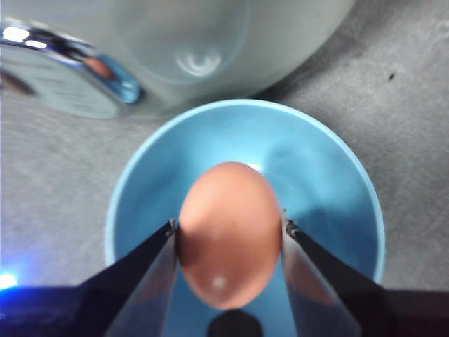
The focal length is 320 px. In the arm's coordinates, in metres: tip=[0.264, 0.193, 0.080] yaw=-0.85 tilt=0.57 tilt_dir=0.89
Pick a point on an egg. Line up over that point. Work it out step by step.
Egg: pixel (229, 235)
Going straight down, the gripper lands at: (232, 243)
Gap right in the picture ≈ 0.000 m
Gap up in the picture ≈ 0.003 m
Picture right, in the arm's axes = (cos(yaw), sin(yaw)) = (cos(-0.85), sin(-0.85)) = (0.660, -0.751)
Picture up, in the arm's axes = (-sin(yaw), cos(yaw)) = (0.751, 0.660)
Move = gap right · picture right + gap up · picture up = 0.000 · (0.660, -0.751) + 0.003 · (0.751, 0.660) = (0.002, 0.002) m
New position = tip + move = (0.264, 0.193) + (0.002, 0.002) = (0.266, 0.195) m
Distance to move = √(0.002² + 0.002²) = 0.003 m
Lined up before moving (within 0.02 m)? 0.003 < 0.02, so yes
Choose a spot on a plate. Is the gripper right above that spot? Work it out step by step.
Plate: pixel (330, 182)
Going straight down, the gripper lands at: (232, 243)
Gap right in the picture ≈ 0.045 m
Gap up in the picture ≈ 0.028 m
Picture right, in the arm's axes = (cos(yaw), sin(yaw)) = (cos(-0.85), sin(-0.85)) = (0.660, -0.751)
Picture up, in the arm's axes = (-sin(yaw), cos(yaw)) = (0.751, 0.660)
Move = gap right · picture right + gap up · picture up = 0.045 · (0.660, -0.751) + 0.028 · (0.751, 0.660) = (0.051, -0.015) m
New position = tip + move = (0.264, 0.193) + (0.051, -0.015) = (0.315, 0.178) m
Distance to move = √(0.051² + (-0.015)²) = 0.053 m
Lined up (within 0.02 m)? 0.053 ≥ 0.02, so no
